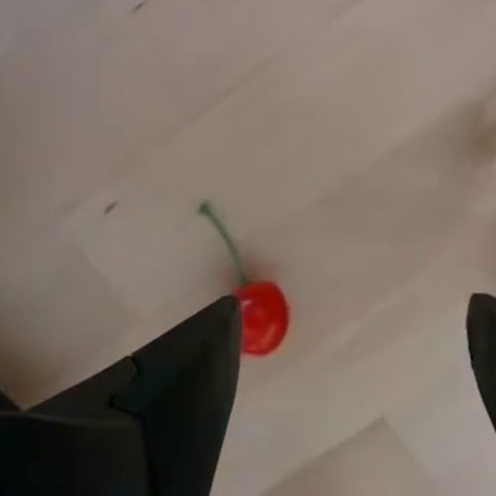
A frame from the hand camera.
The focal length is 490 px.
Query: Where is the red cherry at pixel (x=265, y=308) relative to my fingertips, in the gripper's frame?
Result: left: 2.1 cm; down: 2.8 cm; forward: 5.3 cm
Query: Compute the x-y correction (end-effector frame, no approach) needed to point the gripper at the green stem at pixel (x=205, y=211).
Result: left: 4.2 cm; up: 0.5 cm
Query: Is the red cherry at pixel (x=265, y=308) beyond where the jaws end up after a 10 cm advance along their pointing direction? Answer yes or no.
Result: no
